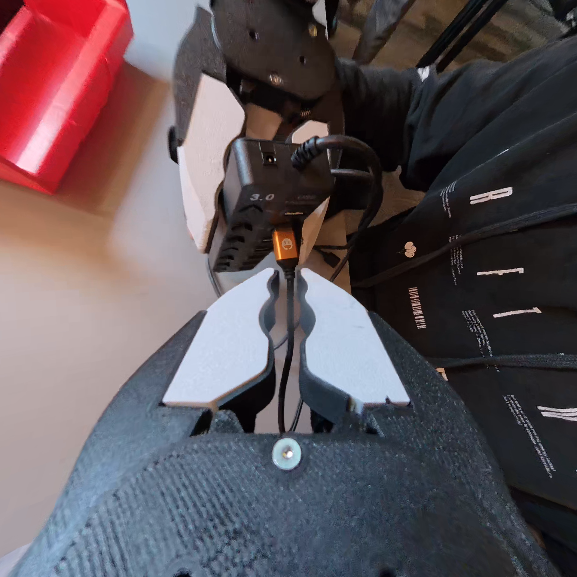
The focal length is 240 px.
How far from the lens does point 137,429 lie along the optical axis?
0.188 ft

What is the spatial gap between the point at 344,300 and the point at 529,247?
0.233 m

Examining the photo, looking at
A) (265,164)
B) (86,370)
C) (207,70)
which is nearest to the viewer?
(265,164)

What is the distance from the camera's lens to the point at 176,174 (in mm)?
286

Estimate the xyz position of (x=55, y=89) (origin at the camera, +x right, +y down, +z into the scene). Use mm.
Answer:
(-244, -209, 254)

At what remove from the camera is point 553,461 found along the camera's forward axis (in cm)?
19.8

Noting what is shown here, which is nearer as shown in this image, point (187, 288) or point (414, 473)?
point (414, 473)

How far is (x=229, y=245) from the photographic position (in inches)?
6.40

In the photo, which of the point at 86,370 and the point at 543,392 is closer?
the point at 543,392

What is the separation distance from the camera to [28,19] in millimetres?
252

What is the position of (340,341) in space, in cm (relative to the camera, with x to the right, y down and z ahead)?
(1.8, 1.8, 8.2)

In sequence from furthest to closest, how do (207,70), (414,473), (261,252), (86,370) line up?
(86,370), (261,252), (207,70), (414,473)

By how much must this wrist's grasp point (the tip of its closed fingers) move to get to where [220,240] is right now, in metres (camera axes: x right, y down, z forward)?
(-0.046, -0.023, 0.019)

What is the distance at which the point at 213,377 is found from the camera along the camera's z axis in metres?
0.069

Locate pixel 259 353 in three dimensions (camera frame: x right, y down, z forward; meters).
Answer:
(-0.009, 0.021, 0.077)

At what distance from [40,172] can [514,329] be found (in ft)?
1.422

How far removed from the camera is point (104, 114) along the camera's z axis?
0.269 m

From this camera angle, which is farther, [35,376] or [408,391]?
[35,376]

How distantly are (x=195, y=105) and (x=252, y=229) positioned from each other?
7.0 cm

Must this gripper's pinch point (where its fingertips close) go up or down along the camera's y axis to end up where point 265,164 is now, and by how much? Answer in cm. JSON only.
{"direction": "up", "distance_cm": 4.4}

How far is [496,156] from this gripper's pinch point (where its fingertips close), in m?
0.268

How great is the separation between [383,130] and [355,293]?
0.219 metres

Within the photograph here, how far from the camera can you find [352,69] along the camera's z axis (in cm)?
26.6

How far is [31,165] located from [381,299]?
371 mm

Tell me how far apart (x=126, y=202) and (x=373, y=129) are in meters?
0.311

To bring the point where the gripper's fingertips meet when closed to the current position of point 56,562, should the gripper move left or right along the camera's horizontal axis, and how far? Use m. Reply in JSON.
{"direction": "left", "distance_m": 0.036}

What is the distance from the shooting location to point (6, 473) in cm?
20.4
